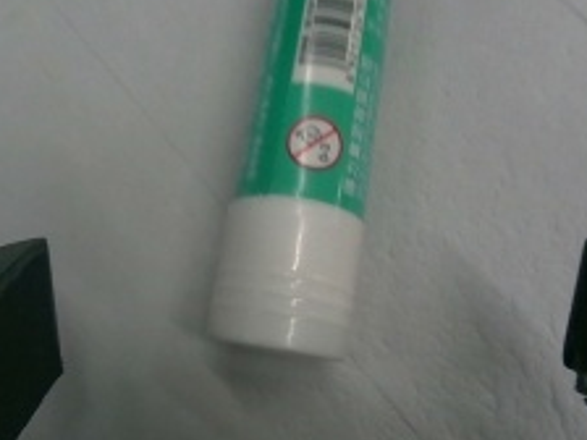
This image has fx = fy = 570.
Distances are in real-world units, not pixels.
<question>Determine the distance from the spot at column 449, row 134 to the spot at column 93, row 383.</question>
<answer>0.093 metres</answer>
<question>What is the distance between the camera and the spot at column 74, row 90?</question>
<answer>0.131 metres</answer>
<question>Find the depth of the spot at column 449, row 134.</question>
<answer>0.128 metres</answer>
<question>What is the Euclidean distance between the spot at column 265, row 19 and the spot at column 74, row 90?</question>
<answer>0.048 metres</answer>
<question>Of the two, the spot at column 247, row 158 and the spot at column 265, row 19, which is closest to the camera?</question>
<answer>the spot at column 247, row 158</answer>
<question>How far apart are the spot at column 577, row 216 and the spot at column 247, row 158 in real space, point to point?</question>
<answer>0.072 metres</answer>
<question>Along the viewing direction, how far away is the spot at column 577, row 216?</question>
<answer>0.124 metres</answer>
